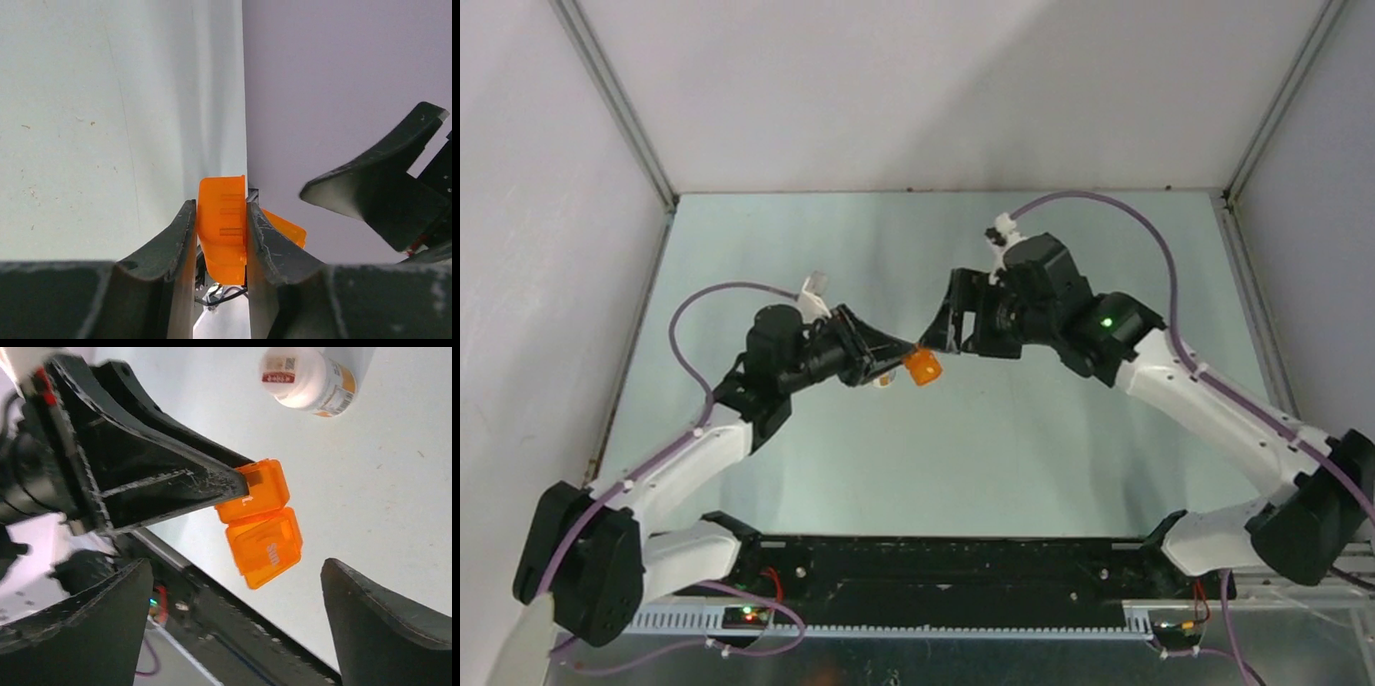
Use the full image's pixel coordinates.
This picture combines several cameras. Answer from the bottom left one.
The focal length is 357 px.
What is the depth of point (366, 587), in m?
0.107
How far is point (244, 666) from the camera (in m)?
0.470
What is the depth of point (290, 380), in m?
0.270
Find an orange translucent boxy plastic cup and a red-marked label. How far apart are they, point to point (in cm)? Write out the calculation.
Orange translucent boxy plastic cup: at (261, 524), depth: about 19.1 cm
Red-marked label: at (278, 377), depth: about 27.6 cm
Gap across the image: about 11.6 cm
Depth gap = 27.6 - 19.1 = 8.5 cm
Straight-line distance = sqrt(gap across the image^2 + depth gap^2) = sqrt(11.6^2 + 8.5^2) = 14.4 cm
